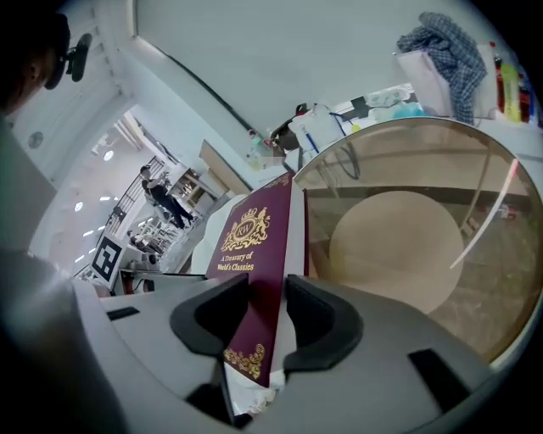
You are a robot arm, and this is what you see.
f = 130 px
Input: How much further from the camera does point (x=225, y=160) appear to be than point (x=329, y=127)?
Output: 0.88 meters
Input: How much further from the camera does point (x=216, y=165) appear to be than point (x=232, y=136)?
Output: 0.54 meters
Input: How much further from the camera does point (x=235, y=182) appear to be than point (x=228, y=245)?
Output: 1.54 meters
Input: Estimate how far point (x=216, y=165) lies from point (x=225, y=160) in the physical scene.
Output: 0.30 meters
Input: In this picture, how far from the camera is point (x=196, y=136)?
Output: 1.23 meters
